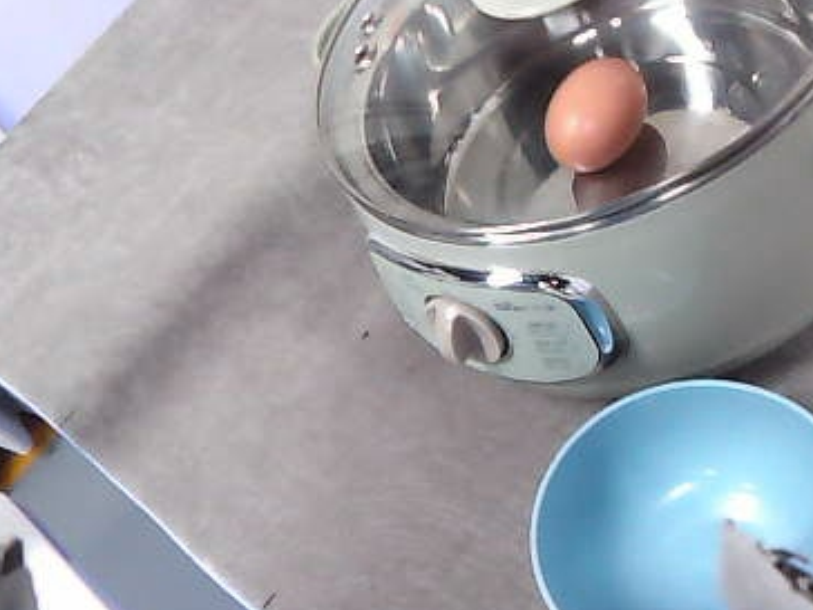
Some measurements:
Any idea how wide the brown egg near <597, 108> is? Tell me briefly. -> To fit around the brown egg near <597, 108>, the fingers should spread 5.4 centimeters.
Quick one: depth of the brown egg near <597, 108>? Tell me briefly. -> The depth of the brown egg near <597, 108> is 45.8 centimeters.
